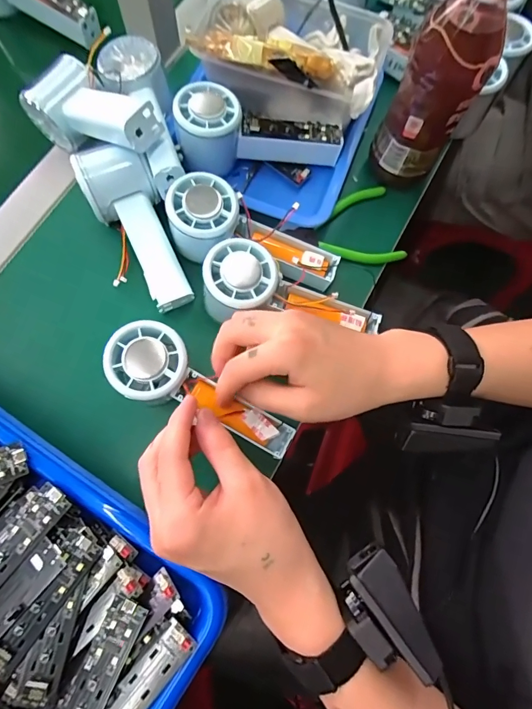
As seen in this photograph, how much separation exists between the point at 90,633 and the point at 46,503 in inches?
3.43

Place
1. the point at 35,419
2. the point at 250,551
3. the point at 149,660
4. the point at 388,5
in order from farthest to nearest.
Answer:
the point at 388,5, the point at 35,419, the point at 149,660, the point at 250,551

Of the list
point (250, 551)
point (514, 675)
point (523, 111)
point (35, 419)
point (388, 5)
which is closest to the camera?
point (250, 551)

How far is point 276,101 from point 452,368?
0.976ft

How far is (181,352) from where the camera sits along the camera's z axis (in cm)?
29.7

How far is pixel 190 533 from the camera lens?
21.5 cm

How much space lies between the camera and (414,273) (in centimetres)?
94.5

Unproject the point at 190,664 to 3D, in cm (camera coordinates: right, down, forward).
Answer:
(-4.7, 19.3, 25.2)

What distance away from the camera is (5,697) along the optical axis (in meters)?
0.250

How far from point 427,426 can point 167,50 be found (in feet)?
1.472

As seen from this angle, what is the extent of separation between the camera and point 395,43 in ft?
1.366

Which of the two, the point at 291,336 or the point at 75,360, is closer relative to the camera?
the point at 291,336

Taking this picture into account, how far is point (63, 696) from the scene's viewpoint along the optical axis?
248 mm

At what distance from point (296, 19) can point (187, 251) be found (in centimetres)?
28.1

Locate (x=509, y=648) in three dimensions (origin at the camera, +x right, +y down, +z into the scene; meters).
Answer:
(0.177, 0.213, 0.294)

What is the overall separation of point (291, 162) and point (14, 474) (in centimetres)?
34.8

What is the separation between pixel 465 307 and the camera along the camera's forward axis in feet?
1.463

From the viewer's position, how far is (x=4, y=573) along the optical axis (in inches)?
9.77

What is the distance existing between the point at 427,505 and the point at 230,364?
0.718ft

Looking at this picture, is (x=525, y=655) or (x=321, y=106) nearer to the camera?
(x=525, y=655)

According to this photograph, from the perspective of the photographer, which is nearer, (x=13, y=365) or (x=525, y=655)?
(x=525, y=655)

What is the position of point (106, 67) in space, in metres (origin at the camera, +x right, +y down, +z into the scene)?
(-0.141, -0.253, 0.355)

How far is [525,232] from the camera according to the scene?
671 millimetres
